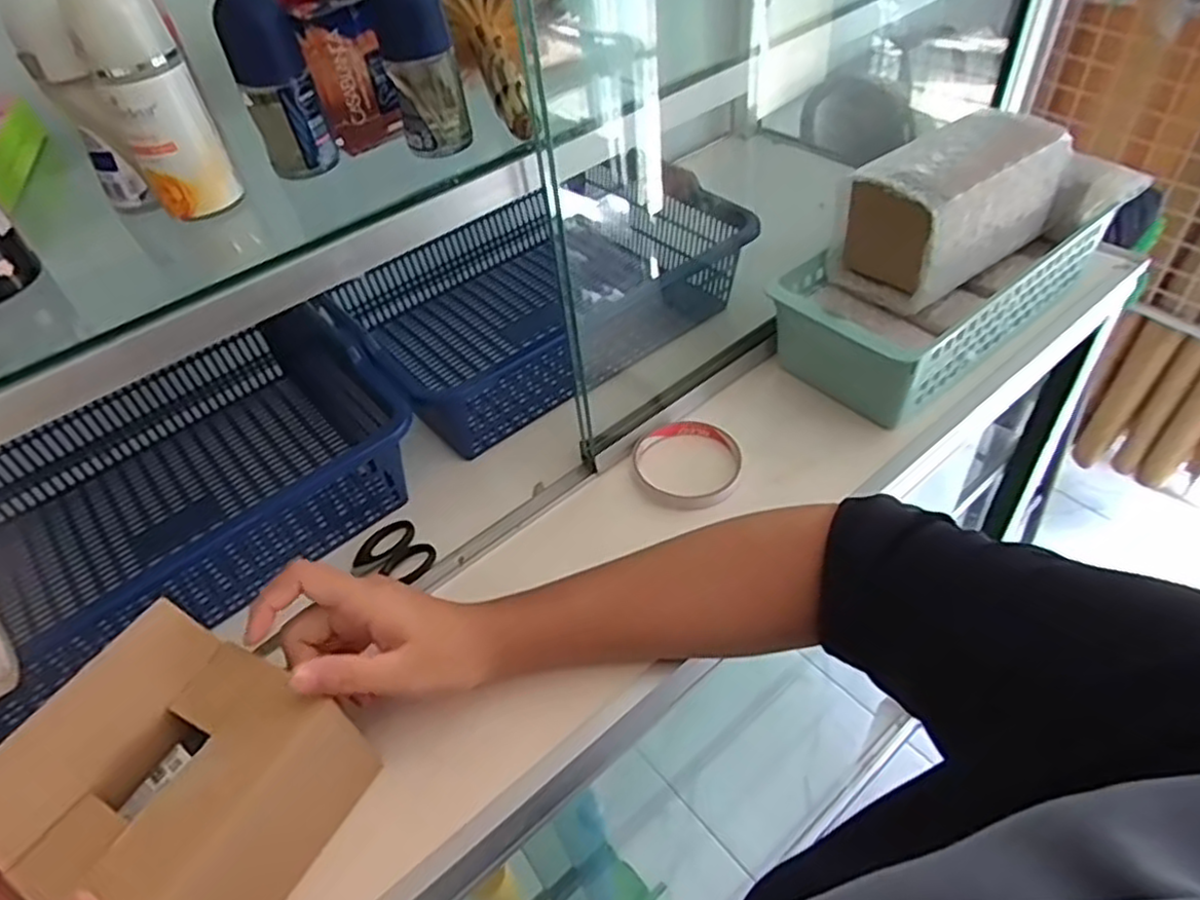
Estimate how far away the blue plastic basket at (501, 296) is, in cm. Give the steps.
Opposite edges: (413, 412), (755, 214)
True size ≈ 36.4 cm
Size in pixels = √((755 - 413)² + (412 - 214)²) = 395 px
Focal length ≈ 740 px
Distance from the camera = focal length · true size / size in pixels = 740 · 36.4 / 395 = 68.2 cm
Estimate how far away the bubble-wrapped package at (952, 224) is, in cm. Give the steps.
Opposite edges: (831, 276), (1069, 133)
True size ≈ 22.2 cm
Size in pixels = √((1069 - 831)² + (276 - 133)²) = 278 px
Distance from the camera = focal length · true size / size in pixels = 740 · 22.2 / 278 = 59.1 cm
